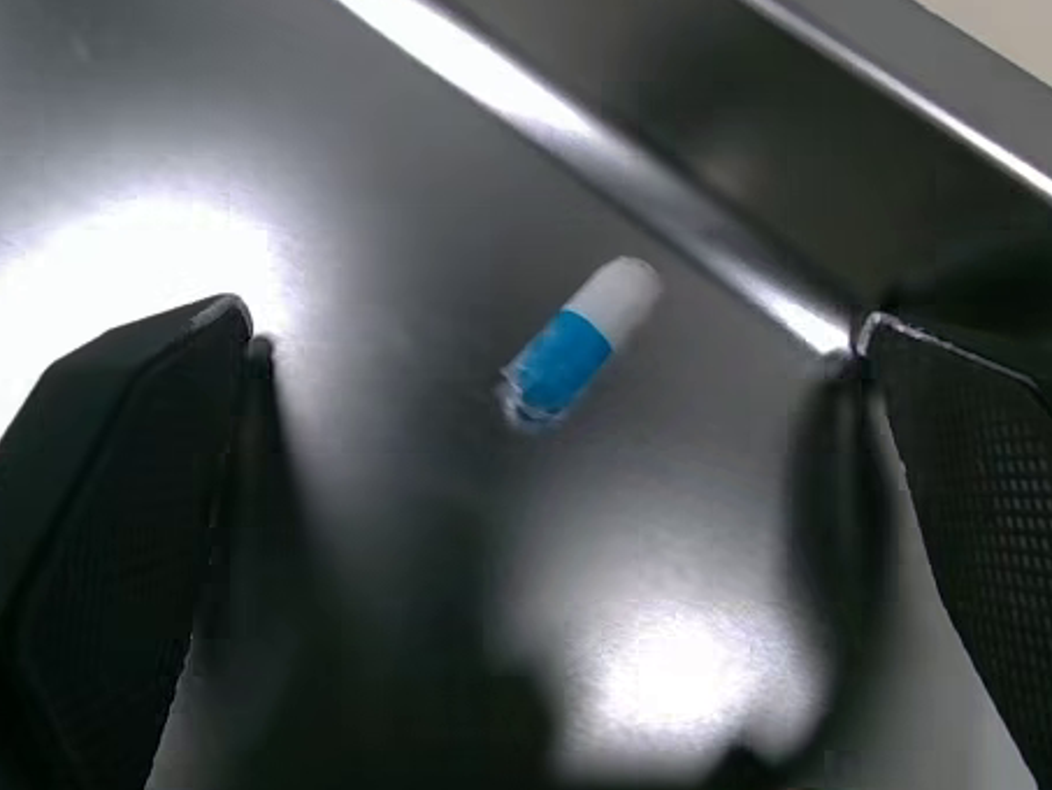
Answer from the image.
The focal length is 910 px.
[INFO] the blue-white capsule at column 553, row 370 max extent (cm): 2.6
